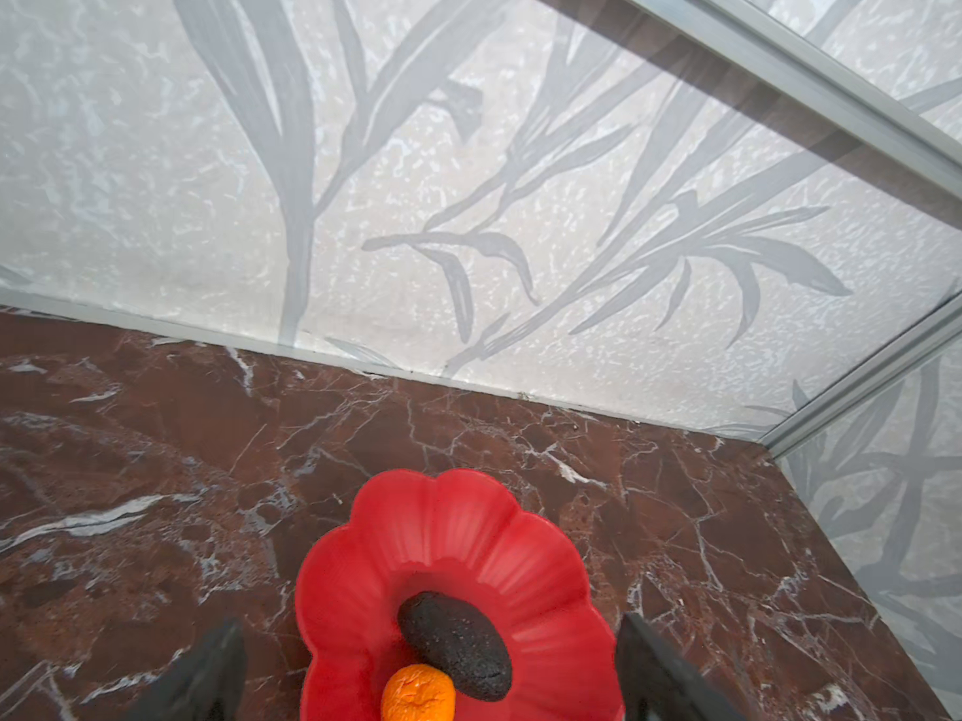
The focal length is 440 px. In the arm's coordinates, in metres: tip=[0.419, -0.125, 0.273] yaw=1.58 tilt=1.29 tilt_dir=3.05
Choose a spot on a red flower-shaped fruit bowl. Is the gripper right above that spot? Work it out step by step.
Red flower-shaped fruit bowl: pixel (443, 535)
Where the gripper would land: below the picture
Gap right in the picture ≈ 0.107 m
Gap up in the picture ≈ 0.170 m
Picture right, in the arm's axes = (cos(yaw), sin(yaw)) = (cos(1.58), sin(1.58)) = (-0.009, 1.000)
Picture up, in the arm's axes = (-sin(yaw), cos(yaw)) = (-1.000, -0.009)
Move = gap right × picture right + gap up × picture up = 0.107 × (-0.009, 1.000) + 0.170 × (-1.000, -0.009) = (-0.171, 0.105) m
Target = tip + move = (0.419, -0.125) + (-0.171, 0.105) = (0.248, -0.020) m
Length of the move = √((-0.171)² + 0.105²) = 0.201 m
Lined up (within 0.02 m)? 0.201 ≥ 0.02, so no
